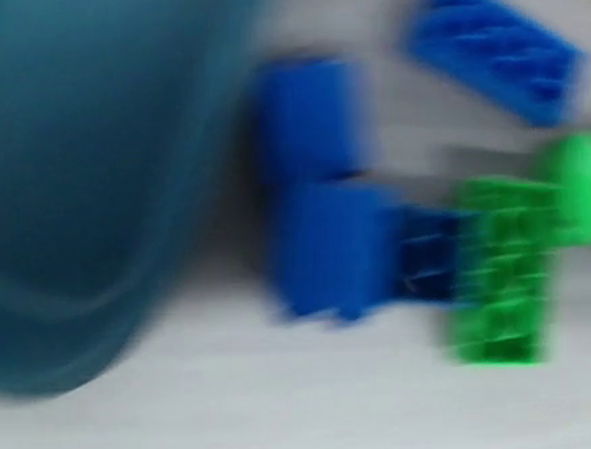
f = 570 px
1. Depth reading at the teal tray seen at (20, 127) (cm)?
Somewhere near 18.4cm.
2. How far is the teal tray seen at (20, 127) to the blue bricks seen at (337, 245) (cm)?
Looks like 12.2cm.
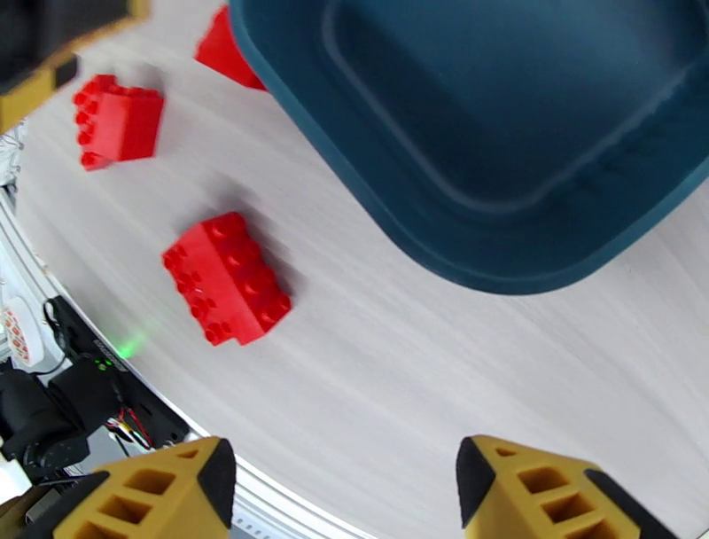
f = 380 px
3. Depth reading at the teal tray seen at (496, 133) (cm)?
Somewhere near 14.5cm.
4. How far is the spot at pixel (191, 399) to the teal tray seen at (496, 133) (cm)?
Looks like 27.1cm.
